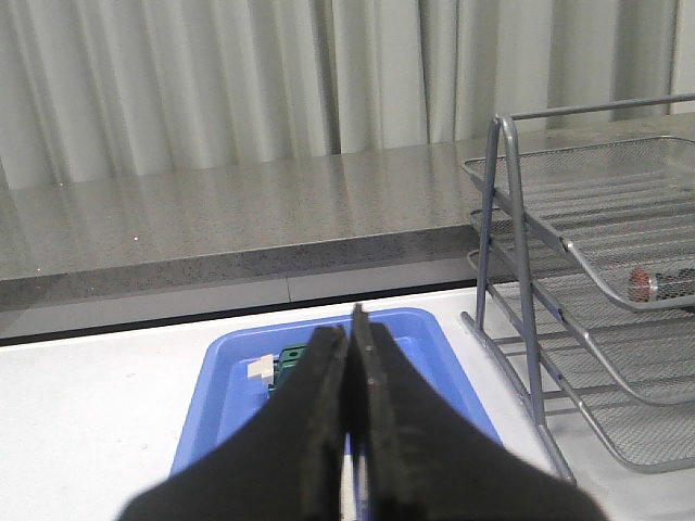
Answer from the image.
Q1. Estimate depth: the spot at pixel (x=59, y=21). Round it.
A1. About 1.10 m

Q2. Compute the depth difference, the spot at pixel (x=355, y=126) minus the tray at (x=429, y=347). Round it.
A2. About 0.62 m

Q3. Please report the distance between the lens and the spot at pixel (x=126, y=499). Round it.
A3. About 0.44 m

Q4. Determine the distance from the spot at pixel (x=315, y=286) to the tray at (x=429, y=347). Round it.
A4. About 0.22 m

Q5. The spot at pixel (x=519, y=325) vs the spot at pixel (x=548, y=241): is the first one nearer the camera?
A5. No

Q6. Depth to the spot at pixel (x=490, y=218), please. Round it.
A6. About 0.53 m

